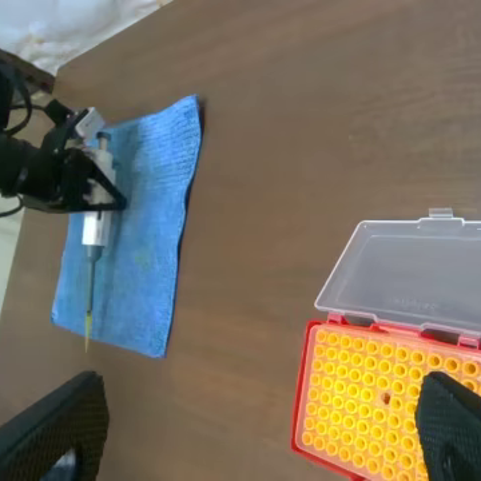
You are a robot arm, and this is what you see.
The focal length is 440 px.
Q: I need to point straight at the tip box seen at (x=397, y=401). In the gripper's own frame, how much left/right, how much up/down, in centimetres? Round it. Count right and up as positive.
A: (7, -12)
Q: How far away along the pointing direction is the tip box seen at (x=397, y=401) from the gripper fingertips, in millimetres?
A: 104
